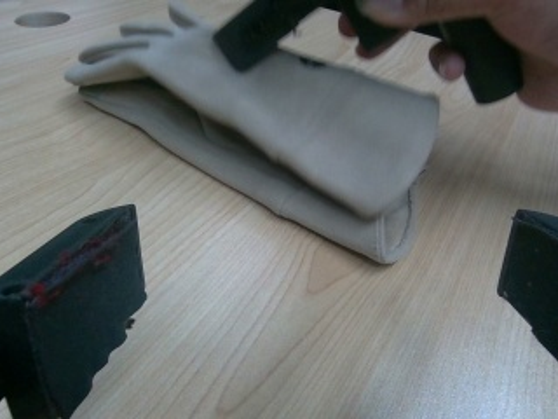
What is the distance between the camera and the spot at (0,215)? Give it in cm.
18.5
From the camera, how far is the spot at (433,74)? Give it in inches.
13.3
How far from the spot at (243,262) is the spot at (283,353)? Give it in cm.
4.6
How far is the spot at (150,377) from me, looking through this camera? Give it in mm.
132
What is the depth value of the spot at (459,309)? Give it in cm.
15.9
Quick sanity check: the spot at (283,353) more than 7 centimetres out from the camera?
yes
